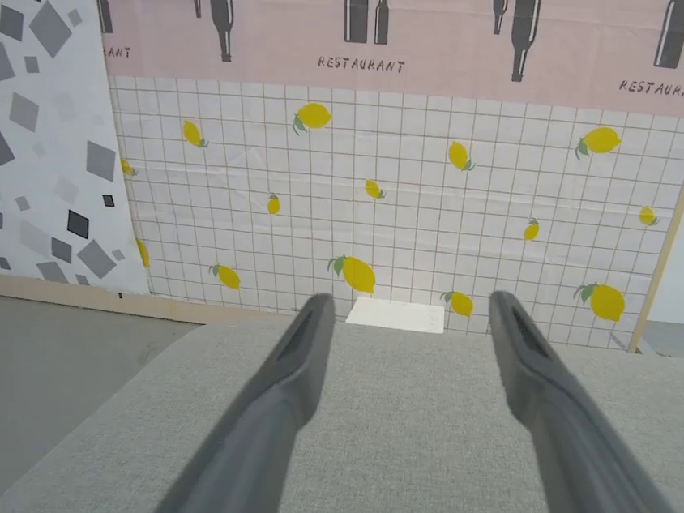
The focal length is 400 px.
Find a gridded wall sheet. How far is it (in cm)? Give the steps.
Location: (272, 197)
Endpoints: (126, 183), (664, 234)
Size in the image = √((664 − 126)² + (234 − 183)²) = 540 px
Physical size ≈ 126.0 cm
Distance from the camera = focal length × physical size ÷ size in the image = 400 × 126.0 ÷ 540 = 93.3 cm
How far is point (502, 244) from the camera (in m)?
0.903
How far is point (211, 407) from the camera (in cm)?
33.2
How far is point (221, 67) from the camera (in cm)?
82.3
